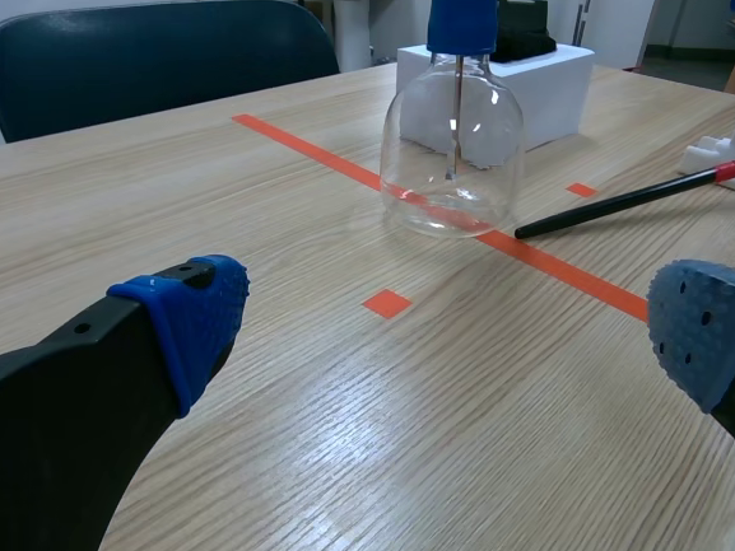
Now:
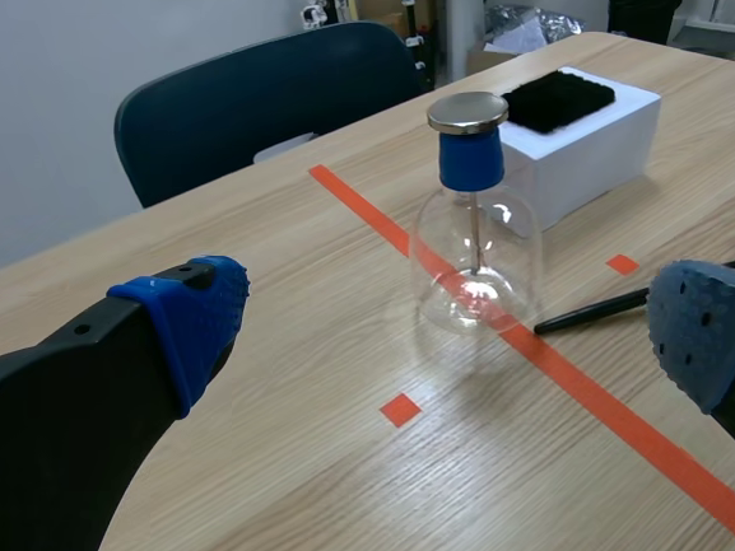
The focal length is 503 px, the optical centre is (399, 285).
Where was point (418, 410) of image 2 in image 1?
[408, 303]
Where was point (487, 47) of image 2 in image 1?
hidden
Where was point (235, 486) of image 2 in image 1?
hidden
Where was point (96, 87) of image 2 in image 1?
out of view
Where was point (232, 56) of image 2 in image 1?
[136, 7]
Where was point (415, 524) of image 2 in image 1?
[434, 406]
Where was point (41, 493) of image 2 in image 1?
on the gripper
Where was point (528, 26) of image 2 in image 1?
hidden
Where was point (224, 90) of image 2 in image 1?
[126, 41]
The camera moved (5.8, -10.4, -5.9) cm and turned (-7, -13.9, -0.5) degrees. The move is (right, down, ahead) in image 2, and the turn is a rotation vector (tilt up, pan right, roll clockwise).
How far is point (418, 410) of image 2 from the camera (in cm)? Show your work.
In image 1: (408, 303)
Lens distortion: small
With the camera's turn undone = (408, 303) rotated by (7, 13.9, 0.5) degrees = (534, 241)
Shift in y = 241 - 410 = -169 px
Pixels from centre = 241 - 285 = -44 px
Depth = (focal length * move down - pixels from centre * move ahead) / shift = (503 * (-10.4) - (-44) * (-5.9)) / (-169) = (-5231.2 - 259.6) / (-169) = -5490.8 / (-169) = 32.5 cm
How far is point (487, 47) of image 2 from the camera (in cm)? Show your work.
In image 1: hidden, so can't triangulate
Depth ≈ 212.7 cm
